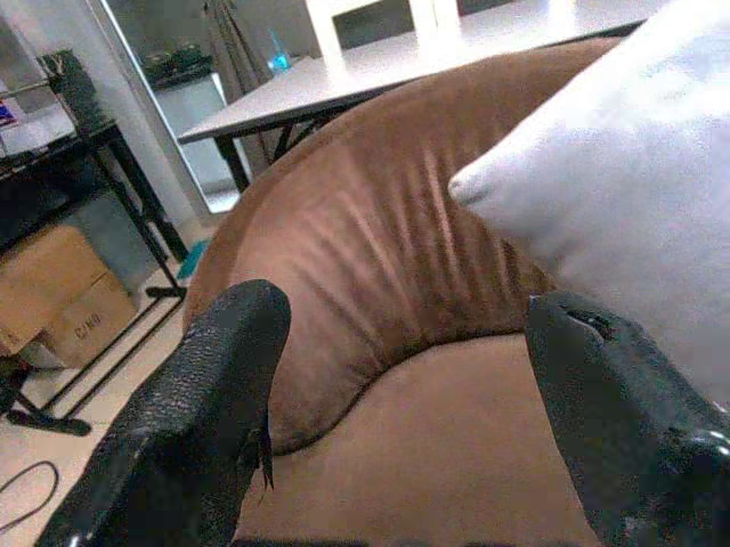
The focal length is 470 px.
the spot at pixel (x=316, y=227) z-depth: 0.63 meters
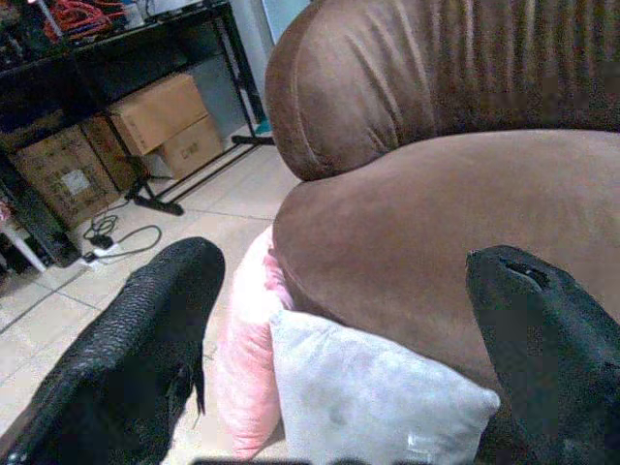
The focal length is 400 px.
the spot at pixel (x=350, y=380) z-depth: 0.40 meters
